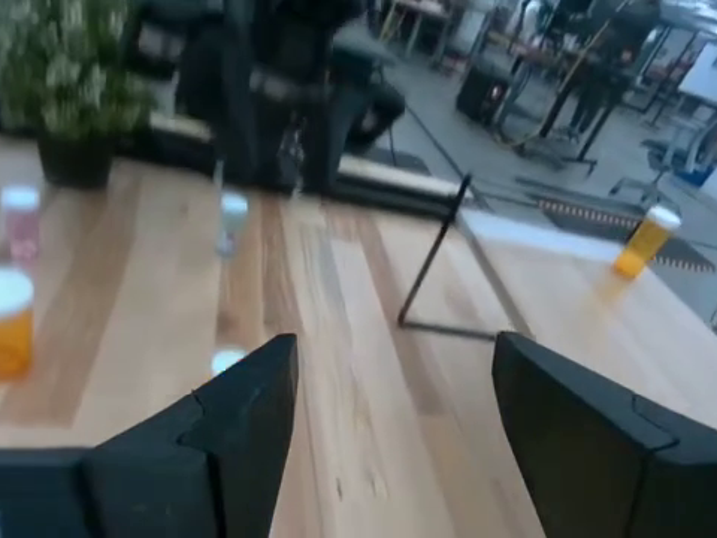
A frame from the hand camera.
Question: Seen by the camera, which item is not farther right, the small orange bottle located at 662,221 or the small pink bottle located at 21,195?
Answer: the small pink bottle

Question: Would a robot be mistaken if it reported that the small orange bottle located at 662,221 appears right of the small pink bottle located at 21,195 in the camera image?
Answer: no

